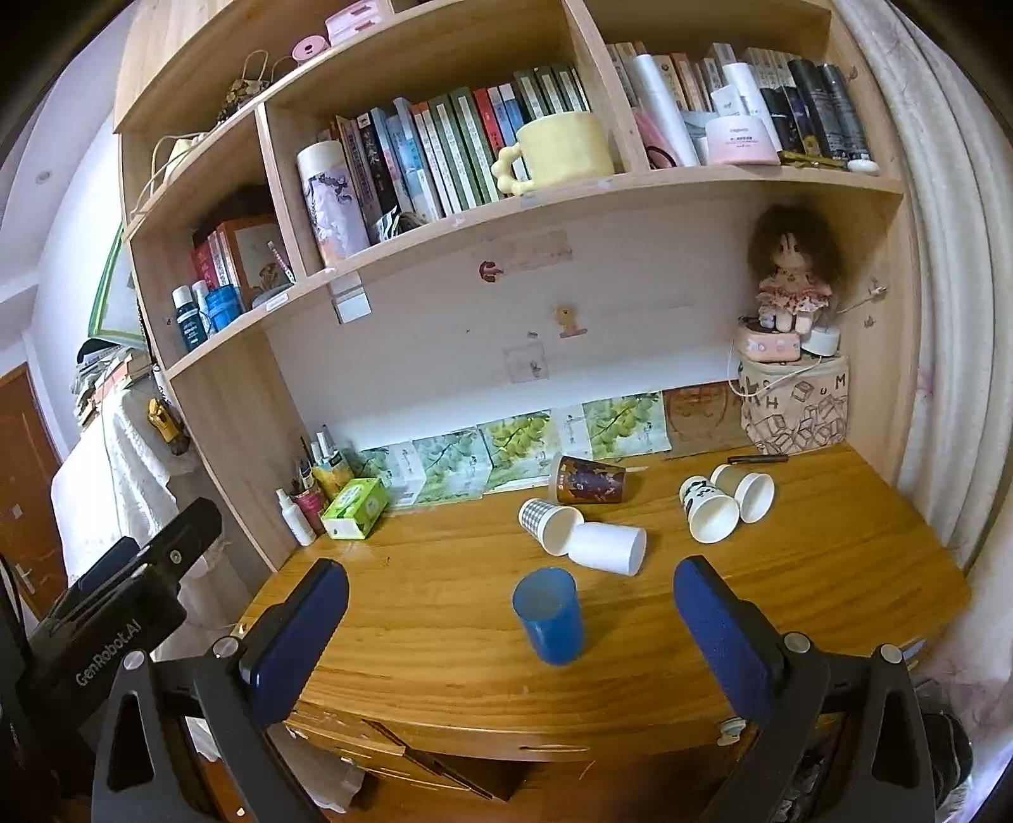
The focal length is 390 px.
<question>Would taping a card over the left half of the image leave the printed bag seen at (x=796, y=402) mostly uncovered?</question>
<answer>Yes</answer>
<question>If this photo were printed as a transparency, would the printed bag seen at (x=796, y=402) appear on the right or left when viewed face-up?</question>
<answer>Right</answer>
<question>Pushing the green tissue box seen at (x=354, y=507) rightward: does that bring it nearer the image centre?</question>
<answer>Yes</answer>
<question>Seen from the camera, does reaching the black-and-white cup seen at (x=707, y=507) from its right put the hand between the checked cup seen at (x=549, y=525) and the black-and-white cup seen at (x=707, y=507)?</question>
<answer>No</answer>
